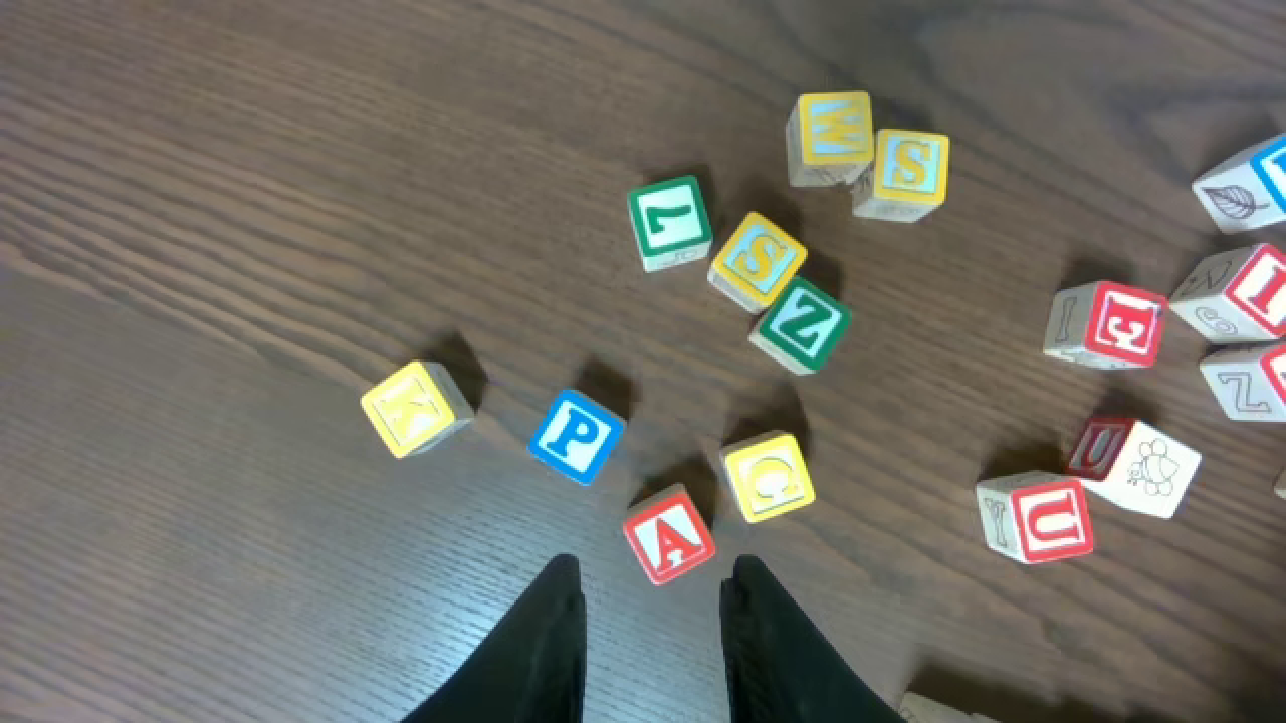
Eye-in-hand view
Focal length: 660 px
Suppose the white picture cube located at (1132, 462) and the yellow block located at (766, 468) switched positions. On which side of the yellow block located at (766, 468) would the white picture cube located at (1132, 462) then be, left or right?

Left

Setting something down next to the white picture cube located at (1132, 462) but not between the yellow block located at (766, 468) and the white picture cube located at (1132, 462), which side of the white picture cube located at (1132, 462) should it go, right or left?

Right

